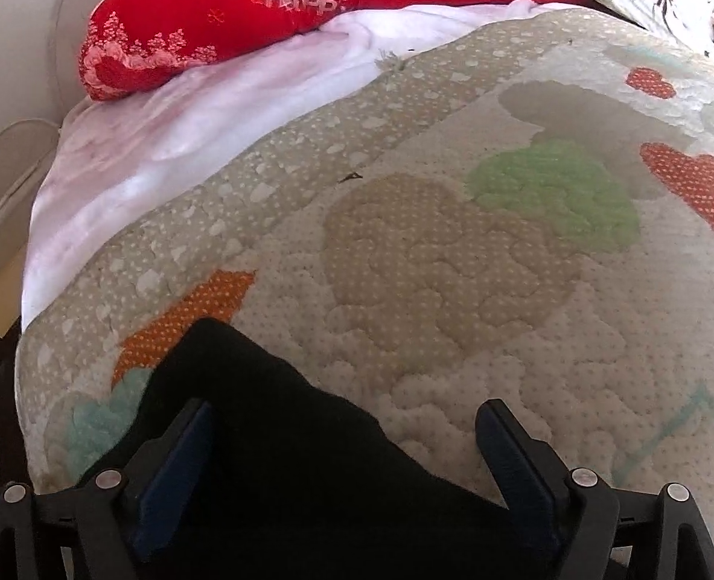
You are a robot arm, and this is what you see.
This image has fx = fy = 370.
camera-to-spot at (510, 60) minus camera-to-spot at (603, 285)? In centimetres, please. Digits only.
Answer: 12.9
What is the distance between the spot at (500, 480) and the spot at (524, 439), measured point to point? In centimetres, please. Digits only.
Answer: 1.4
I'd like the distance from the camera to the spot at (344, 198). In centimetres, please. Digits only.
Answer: 20.3
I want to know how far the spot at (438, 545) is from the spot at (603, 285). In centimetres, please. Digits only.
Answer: 11.9
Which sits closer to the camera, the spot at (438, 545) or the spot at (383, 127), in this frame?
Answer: spot at (438, 545)
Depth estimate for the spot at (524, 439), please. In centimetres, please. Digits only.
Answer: 8.7
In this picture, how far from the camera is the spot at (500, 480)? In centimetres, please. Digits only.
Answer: 9.0
